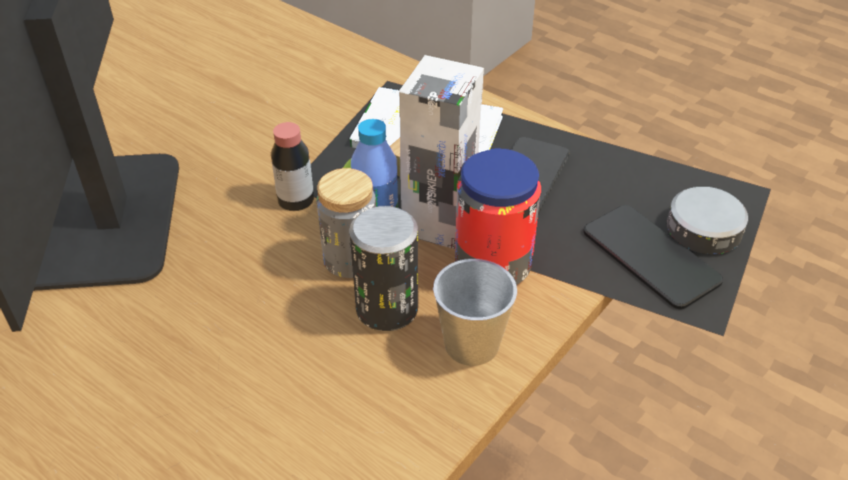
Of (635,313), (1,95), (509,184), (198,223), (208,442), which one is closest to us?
(1,95)

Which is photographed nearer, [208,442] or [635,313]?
[208,442]

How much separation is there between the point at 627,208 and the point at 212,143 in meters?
0.53

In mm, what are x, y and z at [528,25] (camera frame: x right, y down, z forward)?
(308, -631, 2617)

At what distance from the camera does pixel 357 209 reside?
0.91m

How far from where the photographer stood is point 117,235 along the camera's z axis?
3.318ft

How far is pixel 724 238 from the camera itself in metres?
0.98

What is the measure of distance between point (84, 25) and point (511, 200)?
54.2cm

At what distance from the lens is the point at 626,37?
2.69 m

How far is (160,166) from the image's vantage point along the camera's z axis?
3.609 feet

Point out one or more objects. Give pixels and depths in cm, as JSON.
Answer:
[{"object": "cup", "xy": [474, 299], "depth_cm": 90.7}, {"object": "jar", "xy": [338, 214], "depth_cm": 90.9}]

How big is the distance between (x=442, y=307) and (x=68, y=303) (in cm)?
41.4

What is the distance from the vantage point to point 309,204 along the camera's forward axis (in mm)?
1060

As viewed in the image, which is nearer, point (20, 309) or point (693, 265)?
point (20, 309)

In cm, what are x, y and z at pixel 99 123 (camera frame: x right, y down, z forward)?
(-35.3, -12.7, 96.6)

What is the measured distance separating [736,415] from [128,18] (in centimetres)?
130.1

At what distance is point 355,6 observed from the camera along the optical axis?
2608 millimetres

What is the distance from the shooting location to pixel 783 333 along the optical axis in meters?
1.85
